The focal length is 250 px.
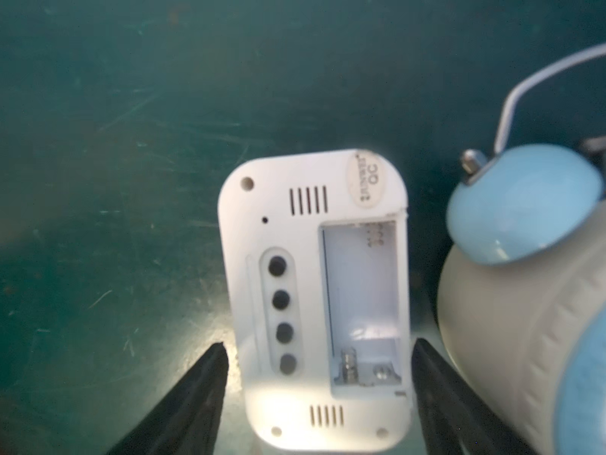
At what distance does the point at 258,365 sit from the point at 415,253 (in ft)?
0.221

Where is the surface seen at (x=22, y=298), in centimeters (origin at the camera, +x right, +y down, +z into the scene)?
(-12.8, 3.0, 12.0)

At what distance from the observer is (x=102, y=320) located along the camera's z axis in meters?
0.116

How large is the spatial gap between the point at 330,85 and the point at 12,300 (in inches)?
6.53

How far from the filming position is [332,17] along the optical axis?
86mm

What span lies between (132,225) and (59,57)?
0.065m

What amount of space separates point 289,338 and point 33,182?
123 mm

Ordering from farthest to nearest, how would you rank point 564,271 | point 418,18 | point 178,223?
point 178,223 → point 418,18 → point 564,271

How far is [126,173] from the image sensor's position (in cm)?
10.4

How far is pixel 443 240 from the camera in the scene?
0.096m

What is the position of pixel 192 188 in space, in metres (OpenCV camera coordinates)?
(-0.044, -0.014, 0.102)

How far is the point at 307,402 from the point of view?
0.256 ft

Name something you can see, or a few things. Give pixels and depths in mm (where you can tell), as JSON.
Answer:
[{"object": "white alarm clock", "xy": [314, 283]}, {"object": "blue twin-bell clock", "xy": [562, 315], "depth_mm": 49}, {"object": "tabletop", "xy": [85, 197], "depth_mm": 107}]

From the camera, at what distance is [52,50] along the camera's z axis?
0.326ft

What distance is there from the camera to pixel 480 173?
6.2cm

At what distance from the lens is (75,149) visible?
0.343ft

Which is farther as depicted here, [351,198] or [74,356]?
[74,356]

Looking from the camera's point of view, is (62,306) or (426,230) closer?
(426,230)
